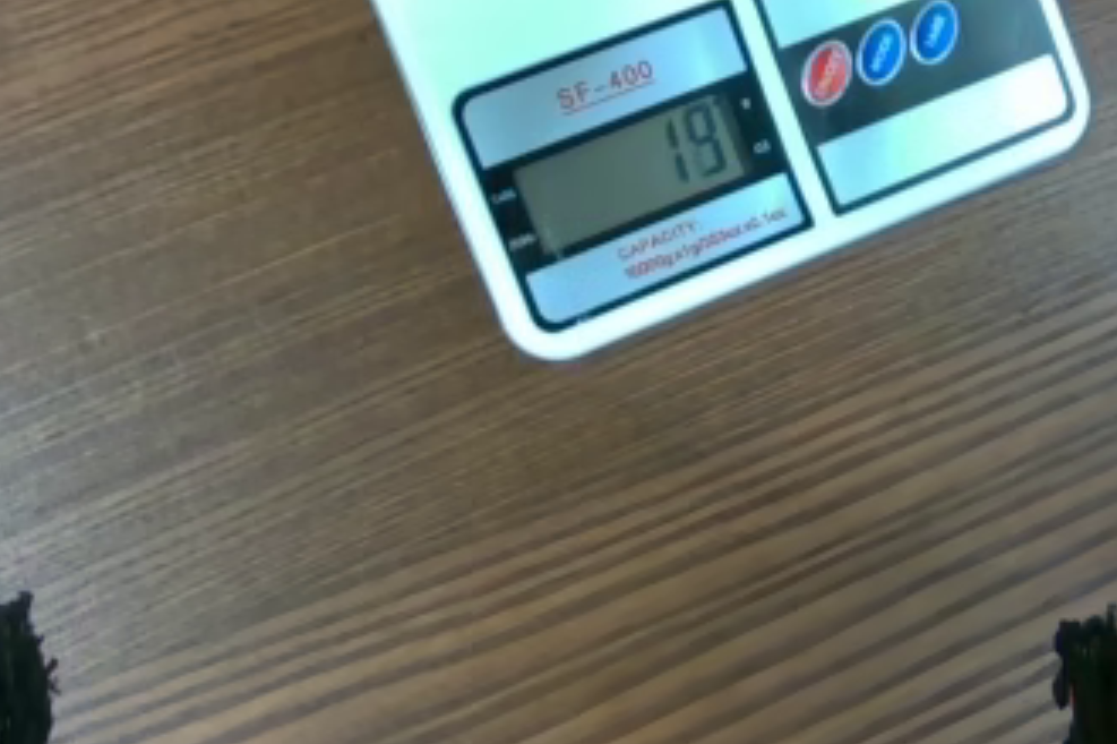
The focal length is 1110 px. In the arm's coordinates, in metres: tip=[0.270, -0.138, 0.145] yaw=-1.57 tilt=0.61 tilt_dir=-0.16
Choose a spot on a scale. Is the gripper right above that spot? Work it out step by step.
Scale: pixel (921, 113)
Going straight down, the gripper lands at: (497, 530)
Gap right in the picture ≈ 0.095 m
Gap up in the picture ≈ 0.097 m
Picture right, in the arm's axes = (cos(yaw), sin(yaw)) = (cos(-1.57), sin(-1.57)) = (0.001, -1.000)
Picture up, in the arm's axes = (-sin(yaw), cos(yaw)) = (1.000, 0.001)
Move = gap right × picture right + gap up × picture up = 0.095 × (0.001, -1.000) + 0.097 × (1.000, 0.001) = (0.097, -0.095) m
Goal = tip + move = (0.270, -0.138) + (0.097, -0.095) = (0.367, -0.233) m
Distance to move = √(0.097² + (-0.095)²) = 0.136 m
Lined up (within 0.02 m)? 0.136 ≥ 0.02, so no
